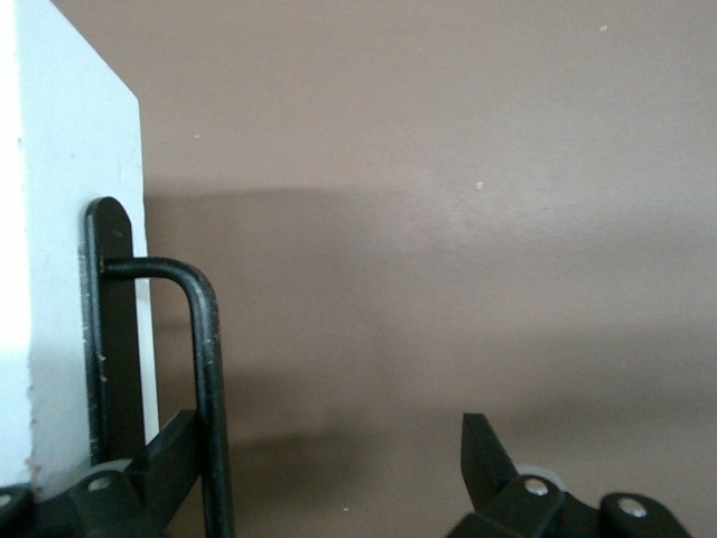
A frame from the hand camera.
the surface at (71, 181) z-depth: 13.6 cm
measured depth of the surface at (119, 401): 14.0 cm
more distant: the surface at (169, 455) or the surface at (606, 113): the surface at (606, 113)
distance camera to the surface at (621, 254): 31.6 cm
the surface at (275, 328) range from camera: 29.5 cm
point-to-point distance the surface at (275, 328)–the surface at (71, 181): 17.5 cm
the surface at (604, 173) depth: 31.9 cm
